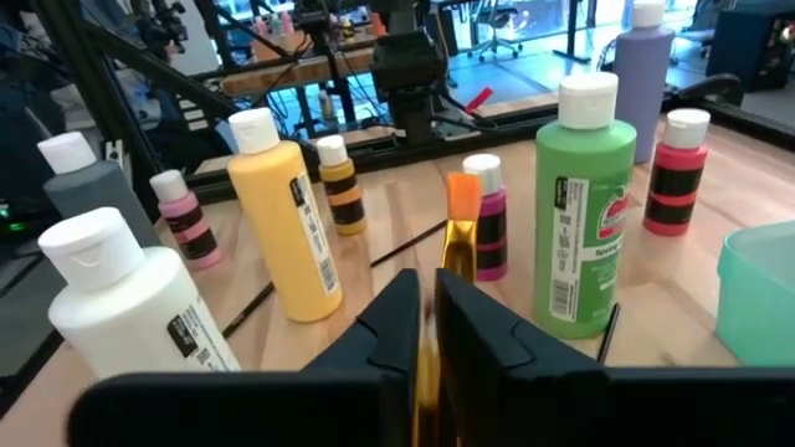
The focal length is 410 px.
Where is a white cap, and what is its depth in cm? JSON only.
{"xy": [588, 102], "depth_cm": 19.7}
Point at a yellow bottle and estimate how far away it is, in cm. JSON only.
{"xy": [286, 232], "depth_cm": 27.5}
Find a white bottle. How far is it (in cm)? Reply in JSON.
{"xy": [140, 319], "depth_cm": 15.3}
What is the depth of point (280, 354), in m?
0.295
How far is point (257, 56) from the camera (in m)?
1.607
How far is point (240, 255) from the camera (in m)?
0.419
